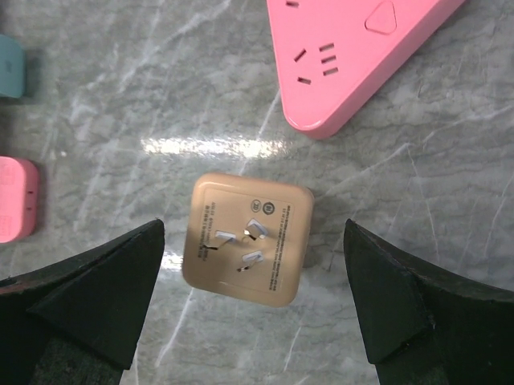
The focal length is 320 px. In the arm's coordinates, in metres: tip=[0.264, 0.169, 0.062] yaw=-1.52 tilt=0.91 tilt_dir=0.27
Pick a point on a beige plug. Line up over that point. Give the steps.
Beige plug: at (246, 238)
Going straight down, the gripper lands at: (251, 229)
Gap right in the picture ≈ 0.000 m
Gap up in the picture ≈ -0.004 m
Picture right, in the arm's axes = (cos(yaw), sin(yaw)) = (cos(-1.52), sin(-1.52)) = (0.051, -0.999)
Picture up, in the arm's axes = (-sin(yaw), cos(yaw)) = (0.999, 0.051)
Move = gap right × picture right + gap up × picture up = 0.000 × (0.051, -0.999) + (-0.004) × (0.999, 0.051) = (-0.004, 0.000) m
Target = tip + move = (0.264, 0.169) + (-0.004, 0.000) = (0.260, 0.169) m
Length of the move = √((-0.004)² + 0.000²) = 0.004 m
Lined up before the move (within 0.02 m)? 0.004 < 0.02, so yes
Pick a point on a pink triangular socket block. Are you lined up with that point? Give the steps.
Pink triangular socket block: at (353, 56)
Going straight down, the gripper lands at: (251, 229)
Gap right in the picture ≈ 0.046 m
Gap up in the picture ≈ 0.084 m
Picture right, in the arm's axes = (cos(yaw), sin(yaw)) = (cos(-1.52), sin(-1.52)) = (0.051, -0.999)
Picture up, in the arm's axes = (-sin(yaw), cos(yaw)) = (0.999, 0.051)
Move = gap right × picture right + gap up × picture up = 0.046 × (0.051, -0.999) + 0.084 × (0.999, 0.051) = (0.086, -0.042) m
Target = tip + move = (0.264, 0.169) + (0.086, -0.042) = (0.350, 0.127) m
Length of the move = √(0.086² + (-0.042)²) = 0.096 m
Lined up (within 0.02 m)? 0.096 ≥ 0.02, so no
